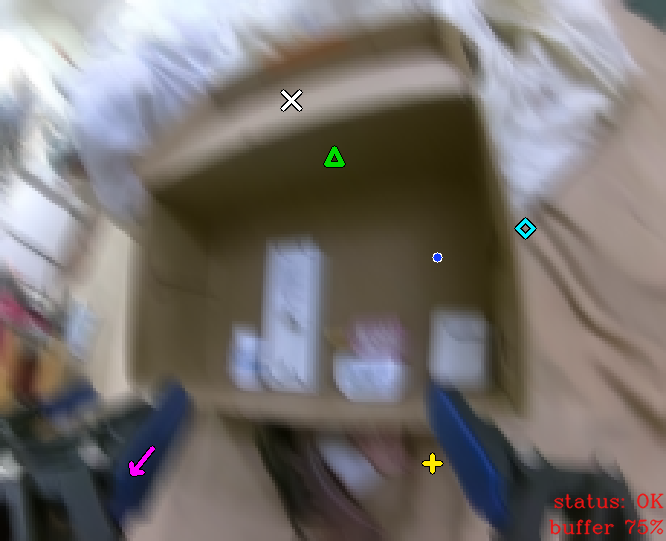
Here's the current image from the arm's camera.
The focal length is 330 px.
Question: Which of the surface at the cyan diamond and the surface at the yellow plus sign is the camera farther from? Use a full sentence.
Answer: From the camera's viewpoint, the farther of the surface at the cyan diamond and the surface at the yellow plus sign is the surface at the cyan diamond.

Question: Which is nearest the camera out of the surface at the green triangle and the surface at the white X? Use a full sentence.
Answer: From the camera's viewpoint, the closer of the surface at the green triangle and the surface at the white X is the surface at the green triangle.

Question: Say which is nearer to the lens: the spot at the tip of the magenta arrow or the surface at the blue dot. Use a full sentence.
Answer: Comparing the spot at the tip of the magenta arrow and the surface at the blue dot, the smaller distance from the camera belongs to the spot at the tip of the magenta arrow.

